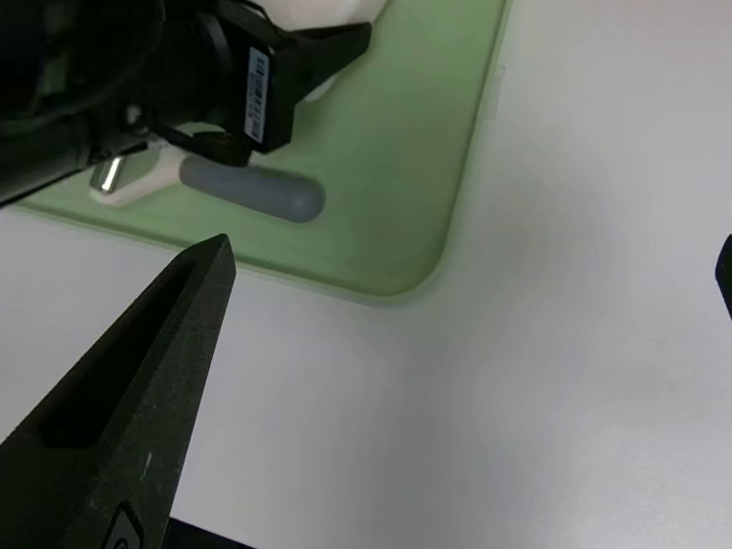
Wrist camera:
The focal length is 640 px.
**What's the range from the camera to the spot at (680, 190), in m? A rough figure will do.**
0.31 m

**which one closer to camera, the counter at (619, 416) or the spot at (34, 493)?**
the spot at (34, 493)

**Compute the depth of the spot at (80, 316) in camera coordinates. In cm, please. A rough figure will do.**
39 cm

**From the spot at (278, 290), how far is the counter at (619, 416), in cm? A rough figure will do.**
19 cm

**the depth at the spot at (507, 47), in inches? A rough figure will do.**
13 in

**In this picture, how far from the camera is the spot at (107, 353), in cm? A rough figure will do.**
9 cm

